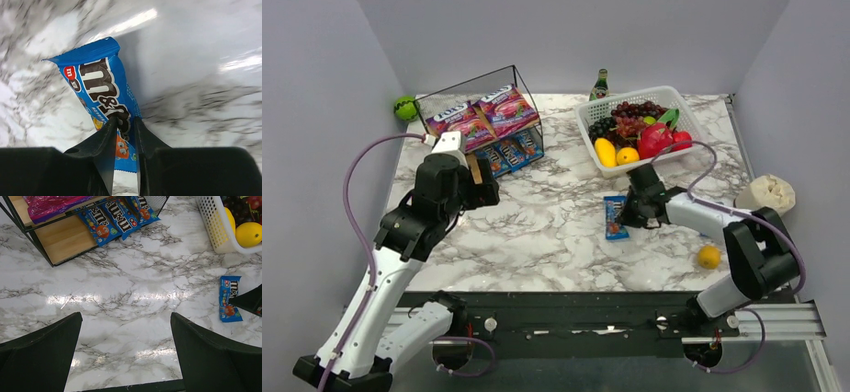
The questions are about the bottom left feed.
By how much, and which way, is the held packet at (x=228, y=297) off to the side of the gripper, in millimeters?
Just about 282 mm to the right.
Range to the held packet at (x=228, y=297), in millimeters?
About 453 mm from the camera.
